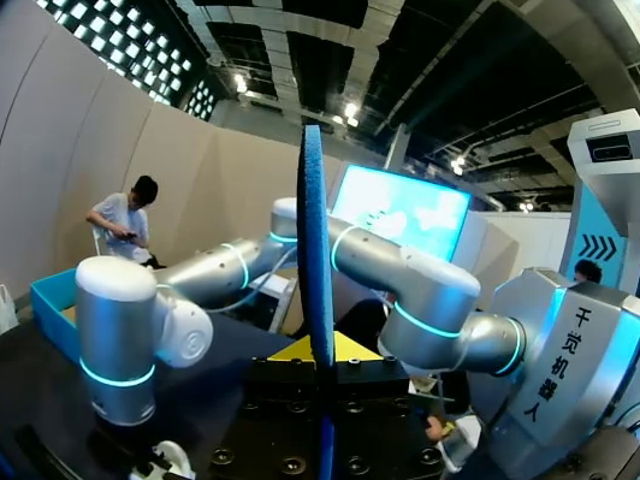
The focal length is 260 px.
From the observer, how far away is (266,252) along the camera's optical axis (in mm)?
527

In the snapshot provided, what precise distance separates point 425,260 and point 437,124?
246.51 inches

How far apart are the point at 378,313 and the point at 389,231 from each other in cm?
67.5

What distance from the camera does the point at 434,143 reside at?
19.373ft

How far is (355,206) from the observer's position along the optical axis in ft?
6.71

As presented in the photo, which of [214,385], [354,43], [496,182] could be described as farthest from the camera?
[496,182]

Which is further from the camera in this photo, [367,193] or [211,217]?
[211,217]

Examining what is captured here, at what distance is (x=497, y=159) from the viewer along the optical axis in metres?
5.24

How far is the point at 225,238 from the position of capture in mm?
2428

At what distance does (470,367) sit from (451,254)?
53.64 inches

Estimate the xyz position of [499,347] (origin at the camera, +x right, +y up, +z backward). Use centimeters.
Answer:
(32.8, -20.0, -35.1)

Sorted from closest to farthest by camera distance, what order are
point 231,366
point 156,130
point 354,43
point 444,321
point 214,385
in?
point 444,321 → point 214,385 → point 231,366 → point 156,130 → point 354,43

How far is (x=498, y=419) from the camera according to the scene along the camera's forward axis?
31.9 centimetres

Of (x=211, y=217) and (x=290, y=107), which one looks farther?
(x=290, y=107)

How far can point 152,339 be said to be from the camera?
0.713 ft

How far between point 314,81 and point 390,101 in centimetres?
186.8

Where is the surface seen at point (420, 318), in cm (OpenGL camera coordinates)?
(14.5, -11.4, -33.7)

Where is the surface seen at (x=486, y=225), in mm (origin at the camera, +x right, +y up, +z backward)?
(1690, 141, -2187)

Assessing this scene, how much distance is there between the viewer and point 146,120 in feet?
6.05

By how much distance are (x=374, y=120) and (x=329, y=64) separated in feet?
7.16

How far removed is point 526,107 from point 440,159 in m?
3.32

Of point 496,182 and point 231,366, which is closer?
point 231,366

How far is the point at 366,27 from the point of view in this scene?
297.5cm
